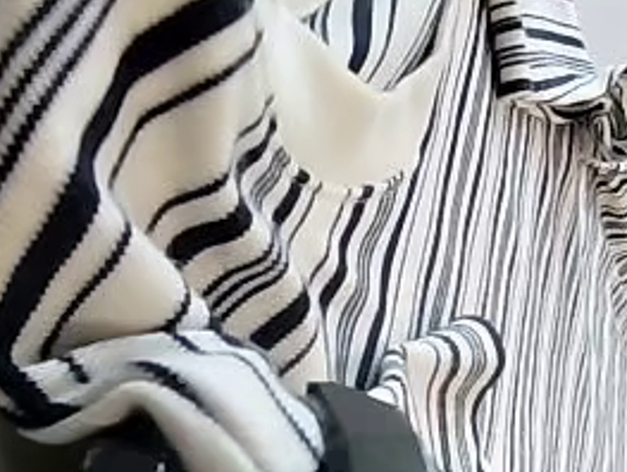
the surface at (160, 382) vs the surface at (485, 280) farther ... The surface at (485, 280).
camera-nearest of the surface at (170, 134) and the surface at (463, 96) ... The surface at (170, 134).
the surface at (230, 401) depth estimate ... 0.072 m.
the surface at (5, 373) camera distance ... 0.069 m.
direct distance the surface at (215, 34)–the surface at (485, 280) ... 0.135 m.
